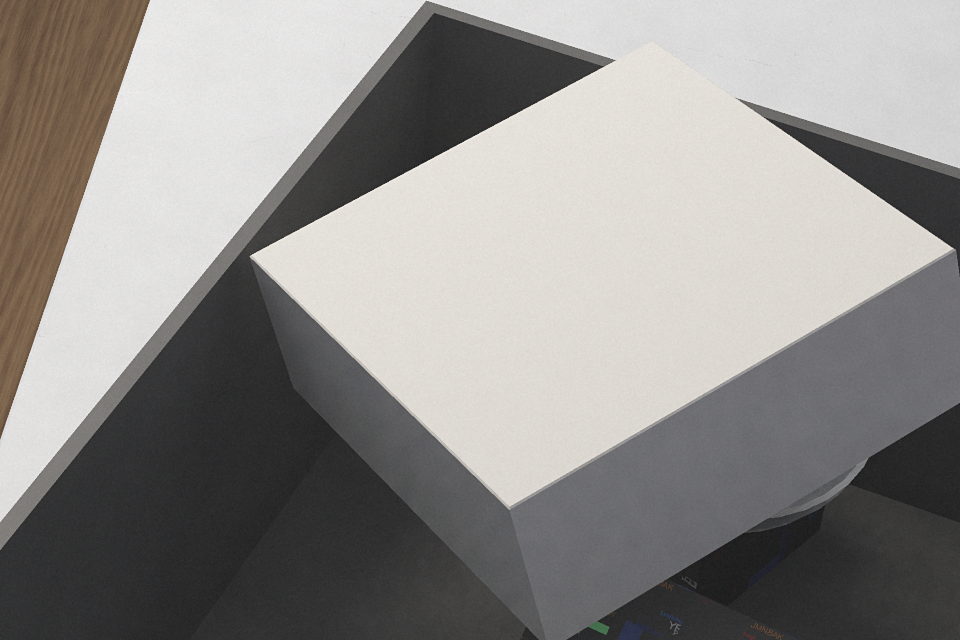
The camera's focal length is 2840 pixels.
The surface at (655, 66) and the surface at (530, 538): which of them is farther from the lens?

the surface at (655, 66)

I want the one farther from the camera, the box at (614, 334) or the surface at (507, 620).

the surface at (507, 620)

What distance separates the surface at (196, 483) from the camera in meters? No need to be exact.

approx. 1.3 m

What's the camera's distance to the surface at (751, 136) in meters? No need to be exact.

approx. 1.3 m

